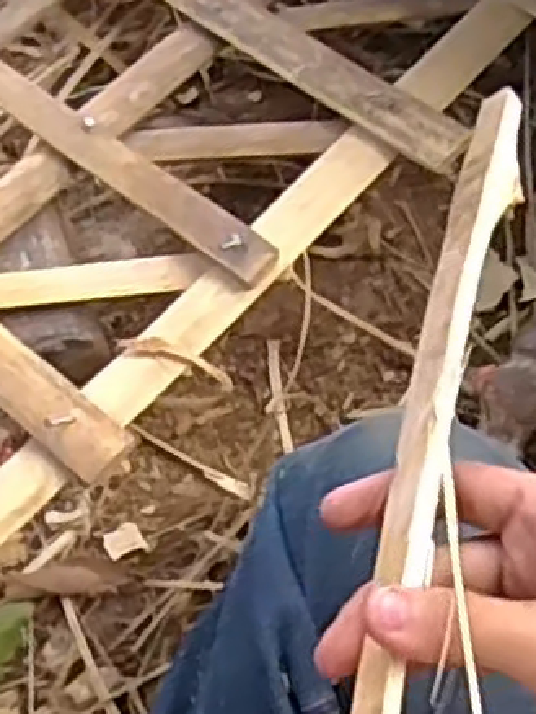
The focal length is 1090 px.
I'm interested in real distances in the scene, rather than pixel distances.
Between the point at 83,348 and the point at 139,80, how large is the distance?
6.34 inches

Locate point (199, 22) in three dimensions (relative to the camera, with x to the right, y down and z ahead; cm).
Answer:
(-3.9, -19.2, 62.5)

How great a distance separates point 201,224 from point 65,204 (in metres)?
0.150

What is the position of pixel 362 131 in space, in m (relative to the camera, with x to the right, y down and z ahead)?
(0.050, -0.119, 0.572)

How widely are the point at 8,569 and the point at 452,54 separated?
1.206 ft

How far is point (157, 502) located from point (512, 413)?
197 mm

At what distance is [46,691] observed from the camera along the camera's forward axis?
1.870 ft

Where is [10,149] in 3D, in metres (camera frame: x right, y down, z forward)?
(-0.161, -0.130, 0.691)

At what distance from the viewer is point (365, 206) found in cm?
64.4

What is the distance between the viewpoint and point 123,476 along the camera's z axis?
1.989 feet

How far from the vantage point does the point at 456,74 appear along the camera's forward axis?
1.922ft

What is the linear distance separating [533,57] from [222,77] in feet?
0.639

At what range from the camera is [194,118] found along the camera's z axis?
2.243 feet

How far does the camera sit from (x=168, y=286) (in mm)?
569

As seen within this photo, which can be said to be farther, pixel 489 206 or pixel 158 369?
pixel 158 369

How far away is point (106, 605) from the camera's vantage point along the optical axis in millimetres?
580

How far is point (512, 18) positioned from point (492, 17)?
11 mm

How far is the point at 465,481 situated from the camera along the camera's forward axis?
0.325m

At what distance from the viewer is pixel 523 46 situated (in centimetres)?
65.3
